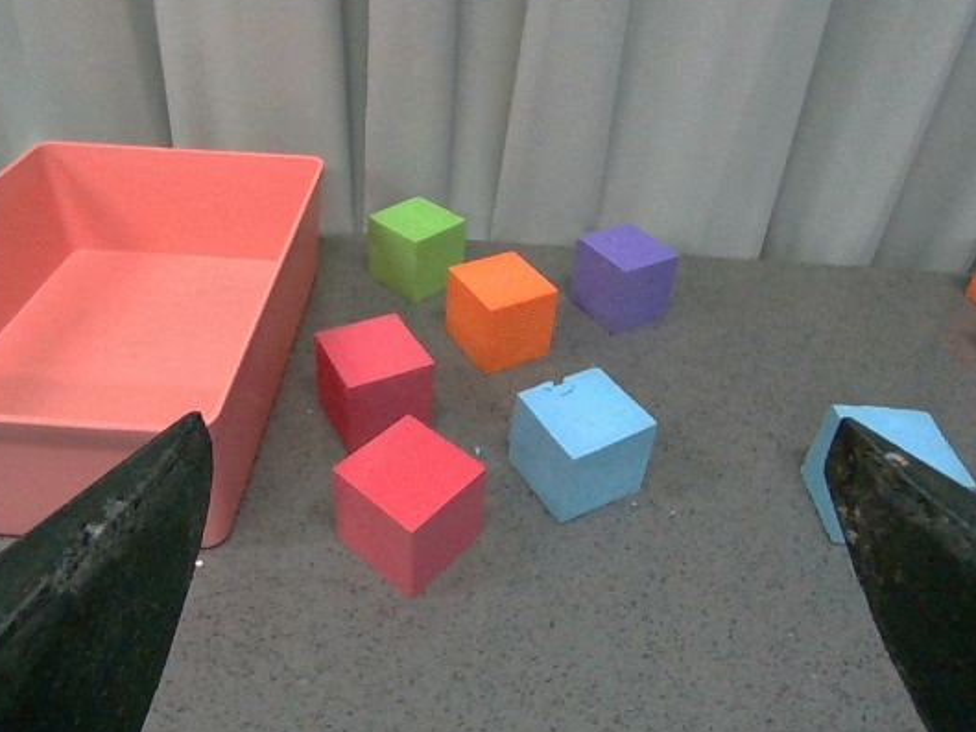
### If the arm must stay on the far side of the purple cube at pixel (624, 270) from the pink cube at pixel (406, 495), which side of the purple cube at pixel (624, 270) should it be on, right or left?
right

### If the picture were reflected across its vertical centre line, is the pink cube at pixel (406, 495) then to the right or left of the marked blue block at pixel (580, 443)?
right

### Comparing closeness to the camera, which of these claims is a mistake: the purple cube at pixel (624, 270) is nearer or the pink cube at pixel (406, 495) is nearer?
the purple cube is nearer

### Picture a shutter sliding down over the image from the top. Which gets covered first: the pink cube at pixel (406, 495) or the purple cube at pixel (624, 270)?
the purple cube

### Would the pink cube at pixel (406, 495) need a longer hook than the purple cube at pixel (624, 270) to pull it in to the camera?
no

